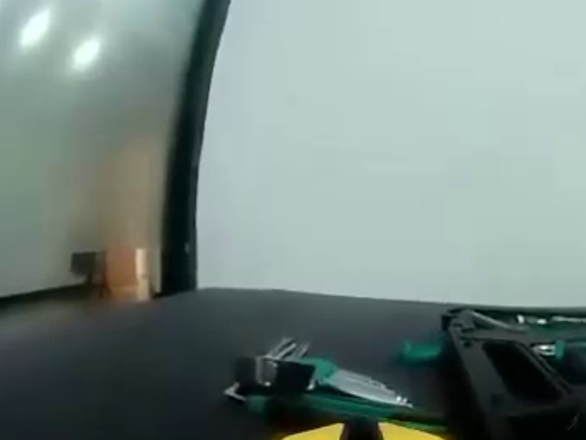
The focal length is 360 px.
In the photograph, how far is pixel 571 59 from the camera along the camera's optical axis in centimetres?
50.1

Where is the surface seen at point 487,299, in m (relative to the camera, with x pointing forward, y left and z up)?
(0.545, -0.338, -0.136)

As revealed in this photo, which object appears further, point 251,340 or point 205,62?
point 205,62

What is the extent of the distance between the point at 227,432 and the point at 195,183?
62.6 cm

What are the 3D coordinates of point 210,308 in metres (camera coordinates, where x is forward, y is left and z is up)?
(0.486, 0.120, -0.120)

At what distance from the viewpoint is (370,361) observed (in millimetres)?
281

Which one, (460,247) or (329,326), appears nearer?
(329,326)

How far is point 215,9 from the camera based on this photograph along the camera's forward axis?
0.74 metres

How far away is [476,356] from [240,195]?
22.81 inches

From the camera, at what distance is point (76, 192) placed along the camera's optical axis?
0.49m

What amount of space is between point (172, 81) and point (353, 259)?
20.84 inches

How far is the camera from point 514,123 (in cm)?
54.2

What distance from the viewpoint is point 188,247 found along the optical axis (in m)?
0.72

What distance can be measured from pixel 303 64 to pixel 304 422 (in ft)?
2.18

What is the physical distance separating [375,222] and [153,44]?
56.5 centimetres

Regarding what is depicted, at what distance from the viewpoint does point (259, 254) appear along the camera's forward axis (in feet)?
2.25

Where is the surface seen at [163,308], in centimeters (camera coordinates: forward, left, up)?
(46.7, 18.6, -11.5)

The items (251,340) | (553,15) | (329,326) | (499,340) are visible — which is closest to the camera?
(499,340)

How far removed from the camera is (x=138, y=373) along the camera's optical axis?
0.747 ft

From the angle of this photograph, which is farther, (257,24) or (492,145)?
(257,24)

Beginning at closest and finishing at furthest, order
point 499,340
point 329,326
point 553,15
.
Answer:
point 499,340
point 329,326
point 553,15

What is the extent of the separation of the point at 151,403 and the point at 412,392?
176 millimetres

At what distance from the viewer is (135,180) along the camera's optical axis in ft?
2.06
